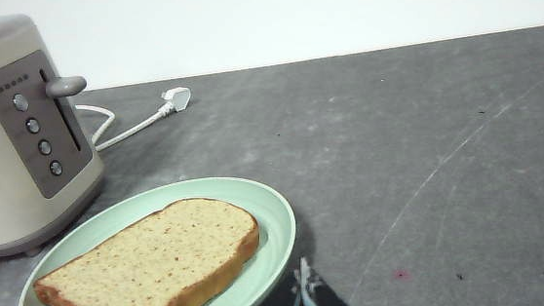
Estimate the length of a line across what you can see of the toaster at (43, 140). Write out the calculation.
Real size ≈ 18.2 cm
Edges: (43, 42), (43, 243)
Size in the image = 243 - 42 = 201 px
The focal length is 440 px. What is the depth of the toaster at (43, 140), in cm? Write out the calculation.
Distance from the camera = focal length · real size / size in the image = 440 · 18.2 / 201 = 39.8 cm
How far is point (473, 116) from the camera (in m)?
0.468
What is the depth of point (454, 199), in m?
0.355
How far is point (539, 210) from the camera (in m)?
0.326
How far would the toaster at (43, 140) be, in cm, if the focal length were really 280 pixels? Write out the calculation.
Distance from the camera = focal length · real size / size in the image = 280 · 18.2 / 201 = 25.4 cm
